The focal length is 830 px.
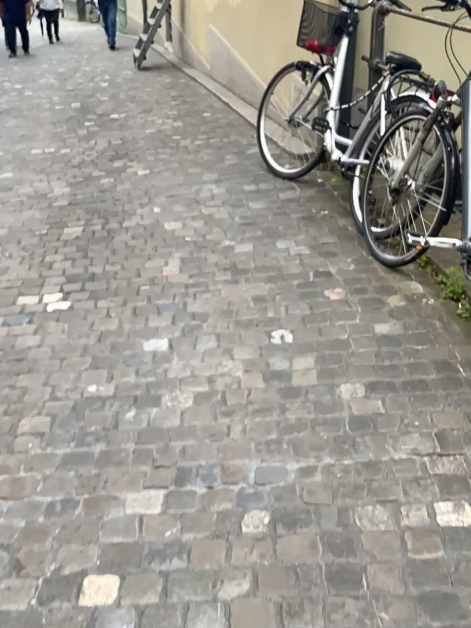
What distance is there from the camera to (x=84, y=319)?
3.32 meters

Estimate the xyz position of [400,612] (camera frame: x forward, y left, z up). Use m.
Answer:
(1.86, -0.36, -0.66)

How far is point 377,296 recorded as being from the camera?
133 inches

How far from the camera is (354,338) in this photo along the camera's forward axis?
3052 millimetres

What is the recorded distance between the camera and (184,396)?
274cm

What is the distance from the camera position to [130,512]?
2223mm

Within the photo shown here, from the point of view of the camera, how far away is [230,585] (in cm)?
196

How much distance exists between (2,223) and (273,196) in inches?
58.9

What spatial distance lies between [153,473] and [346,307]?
4.08ft

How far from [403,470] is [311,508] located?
31cm

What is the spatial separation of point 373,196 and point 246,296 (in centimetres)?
123

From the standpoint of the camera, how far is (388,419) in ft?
8.38

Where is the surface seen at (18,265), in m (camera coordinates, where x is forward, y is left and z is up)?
(3.91, 1.02, 0.23)

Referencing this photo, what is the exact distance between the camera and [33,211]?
15.3 ft

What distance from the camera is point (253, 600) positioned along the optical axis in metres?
1.92

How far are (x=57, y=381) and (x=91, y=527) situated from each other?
0.81 meters

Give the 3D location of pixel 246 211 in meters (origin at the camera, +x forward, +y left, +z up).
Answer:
(4.45, -0.06, 0.55)
